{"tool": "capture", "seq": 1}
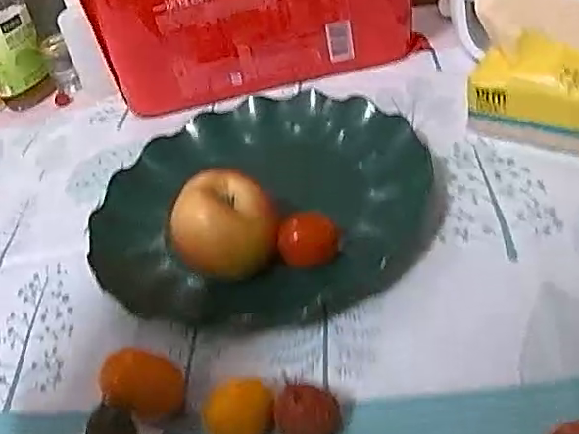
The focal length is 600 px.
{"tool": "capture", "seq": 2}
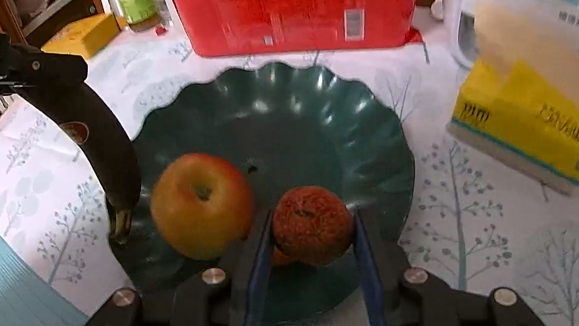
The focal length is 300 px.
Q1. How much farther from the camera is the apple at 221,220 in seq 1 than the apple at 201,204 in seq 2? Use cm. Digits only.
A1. 16.9

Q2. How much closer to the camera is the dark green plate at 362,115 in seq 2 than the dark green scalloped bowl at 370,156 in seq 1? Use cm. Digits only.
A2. 17.7

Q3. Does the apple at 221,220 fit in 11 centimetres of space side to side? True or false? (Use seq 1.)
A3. True

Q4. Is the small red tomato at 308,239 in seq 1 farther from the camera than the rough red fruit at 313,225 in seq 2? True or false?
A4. True

